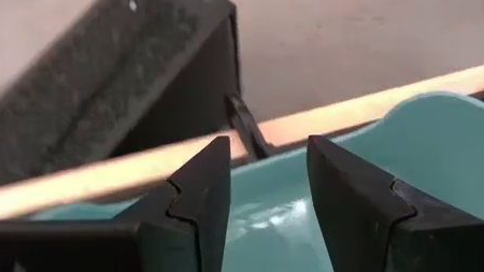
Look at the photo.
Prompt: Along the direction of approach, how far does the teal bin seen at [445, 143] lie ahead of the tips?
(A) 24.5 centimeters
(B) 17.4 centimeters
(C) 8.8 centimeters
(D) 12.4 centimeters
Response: C

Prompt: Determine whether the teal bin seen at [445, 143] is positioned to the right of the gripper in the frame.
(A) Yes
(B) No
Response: A

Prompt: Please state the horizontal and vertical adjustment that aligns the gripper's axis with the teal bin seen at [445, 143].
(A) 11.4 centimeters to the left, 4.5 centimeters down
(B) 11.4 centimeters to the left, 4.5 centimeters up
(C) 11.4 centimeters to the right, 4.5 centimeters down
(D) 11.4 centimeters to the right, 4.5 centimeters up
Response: C

